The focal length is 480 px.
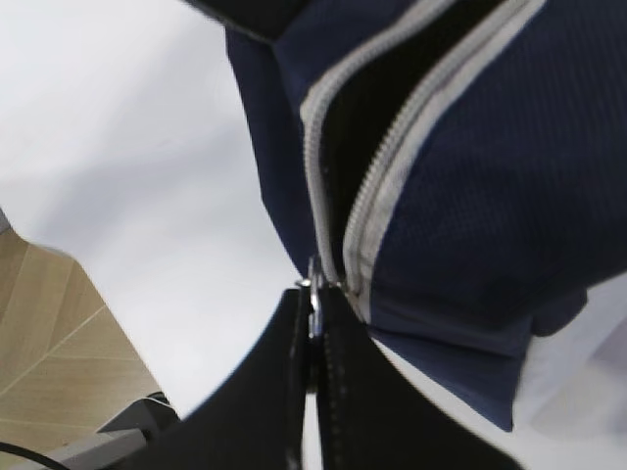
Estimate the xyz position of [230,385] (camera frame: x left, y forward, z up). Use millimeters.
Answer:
(13, 76, -26)

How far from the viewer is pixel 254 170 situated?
33.8 cm

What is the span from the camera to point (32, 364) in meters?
1.130

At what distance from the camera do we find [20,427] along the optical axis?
108.1 centimetres

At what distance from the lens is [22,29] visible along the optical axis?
0.448m

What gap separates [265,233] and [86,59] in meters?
0.239

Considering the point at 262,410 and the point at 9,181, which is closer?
the point at 262,410

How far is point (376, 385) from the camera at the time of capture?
2.99 inches

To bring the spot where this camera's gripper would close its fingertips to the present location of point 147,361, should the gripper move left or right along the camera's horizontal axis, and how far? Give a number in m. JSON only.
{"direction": "left", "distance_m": 0.101}

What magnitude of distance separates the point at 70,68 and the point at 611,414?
0.456 meters

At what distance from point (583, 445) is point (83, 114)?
15.79 inches

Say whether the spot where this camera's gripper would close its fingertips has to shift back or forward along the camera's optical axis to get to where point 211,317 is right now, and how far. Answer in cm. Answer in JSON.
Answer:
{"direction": "forward", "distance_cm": 17.8}

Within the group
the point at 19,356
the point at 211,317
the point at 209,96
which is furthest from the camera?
the point at 19,356

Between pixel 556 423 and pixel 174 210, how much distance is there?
0.261 m

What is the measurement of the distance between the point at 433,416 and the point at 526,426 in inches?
8.44

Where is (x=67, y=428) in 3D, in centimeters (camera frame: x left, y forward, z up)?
(53.9, 105.0, -45.9)

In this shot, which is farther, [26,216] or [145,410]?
[145,410]

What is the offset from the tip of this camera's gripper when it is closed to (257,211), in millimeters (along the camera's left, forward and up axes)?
(39, 203, 29)

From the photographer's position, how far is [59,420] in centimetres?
106.2

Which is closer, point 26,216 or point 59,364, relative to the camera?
point 26,216

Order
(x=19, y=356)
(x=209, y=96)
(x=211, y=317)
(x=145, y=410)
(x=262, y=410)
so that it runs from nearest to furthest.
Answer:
(x=262, y=410), (x=211, y=317), (x=209, y=96), (x=145, y=410), (x=19, y=356)

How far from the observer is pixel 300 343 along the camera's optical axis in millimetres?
89

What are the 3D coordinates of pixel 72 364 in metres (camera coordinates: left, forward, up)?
(0.557, 1.108, -0.338)

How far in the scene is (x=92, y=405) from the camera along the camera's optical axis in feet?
3.469

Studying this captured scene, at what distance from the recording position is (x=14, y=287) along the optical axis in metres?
1.233

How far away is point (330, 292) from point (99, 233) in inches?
10.81

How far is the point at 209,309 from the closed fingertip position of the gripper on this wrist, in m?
0.195
